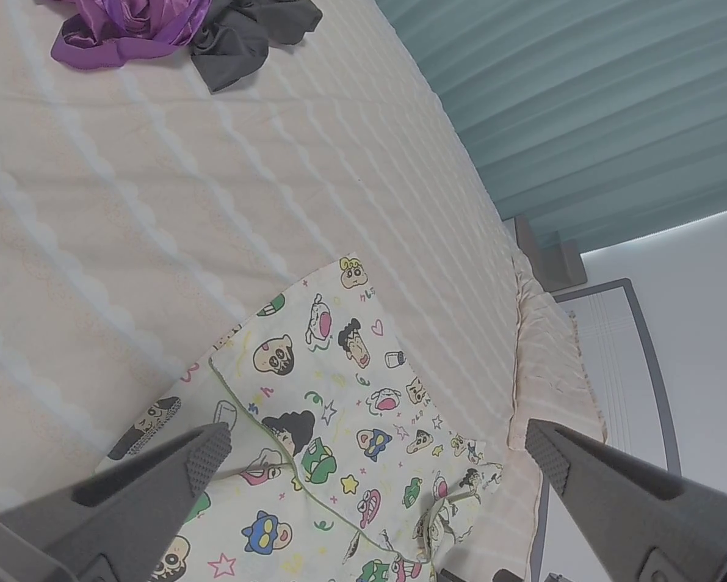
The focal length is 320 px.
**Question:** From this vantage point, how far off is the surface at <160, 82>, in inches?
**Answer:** 9.9 inches

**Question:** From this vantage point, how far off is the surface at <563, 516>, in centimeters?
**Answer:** 73.7 centimeters

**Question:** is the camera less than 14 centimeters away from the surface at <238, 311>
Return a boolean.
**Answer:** false

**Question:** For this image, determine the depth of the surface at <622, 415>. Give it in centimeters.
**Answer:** 83.6 centimeters

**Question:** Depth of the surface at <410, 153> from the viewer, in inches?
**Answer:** 26.2 inches

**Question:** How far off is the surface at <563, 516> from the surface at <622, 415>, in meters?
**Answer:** 0.393 meters

